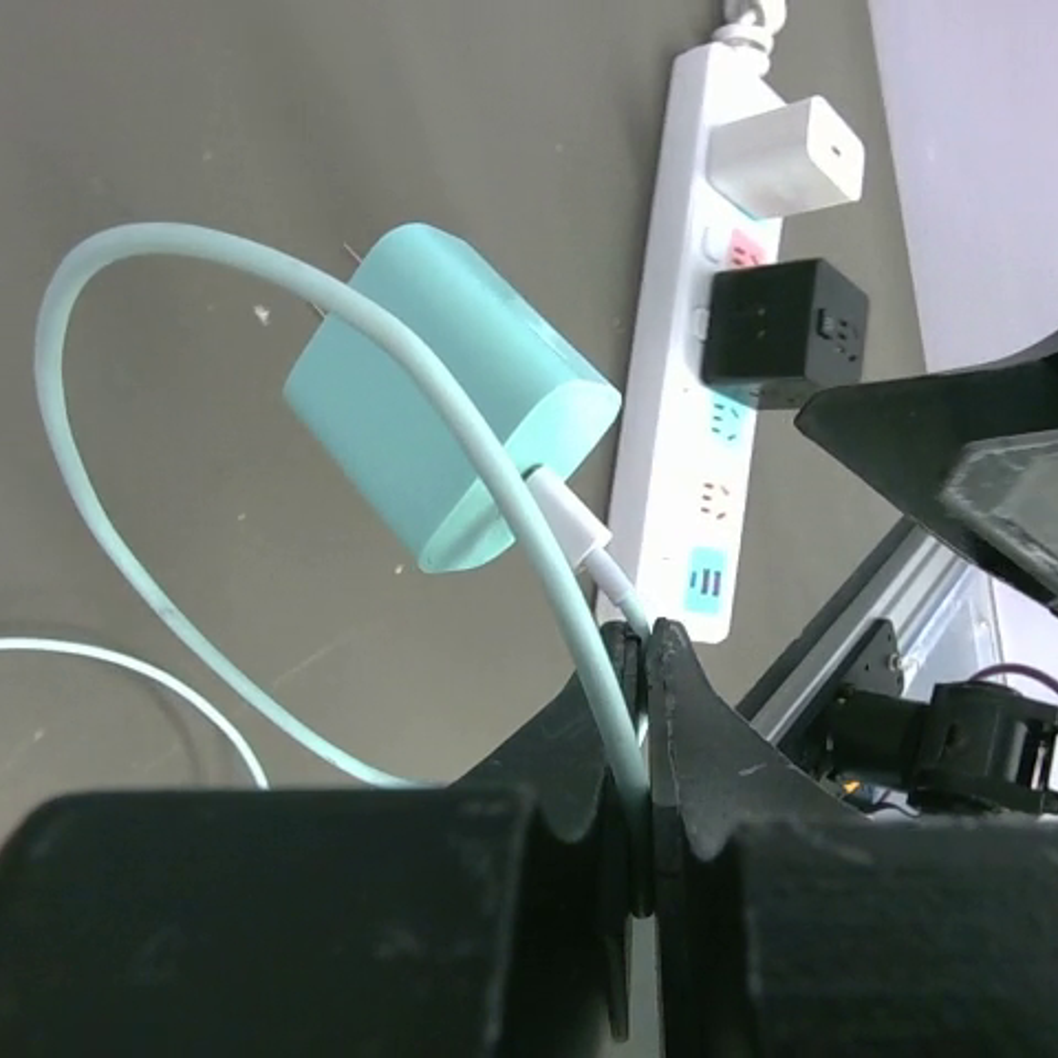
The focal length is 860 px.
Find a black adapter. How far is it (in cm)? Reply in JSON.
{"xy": [785, 340], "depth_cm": 40.1}
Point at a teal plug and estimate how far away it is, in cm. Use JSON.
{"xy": [549, 406], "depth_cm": 13.3}
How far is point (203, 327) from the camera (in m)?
0.280
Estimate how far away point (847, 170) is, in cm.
41.8
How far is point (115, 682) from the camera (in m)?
0.265
